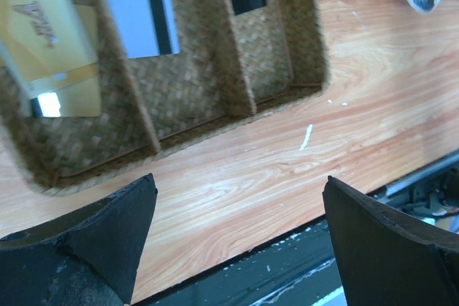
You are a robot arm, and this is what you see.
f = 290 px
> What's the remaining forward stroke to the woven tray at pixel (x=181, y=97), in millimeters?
Roughly 127 mm.
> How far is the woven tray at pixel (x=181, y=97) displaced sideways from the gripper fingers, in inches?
Left 2.2 in.
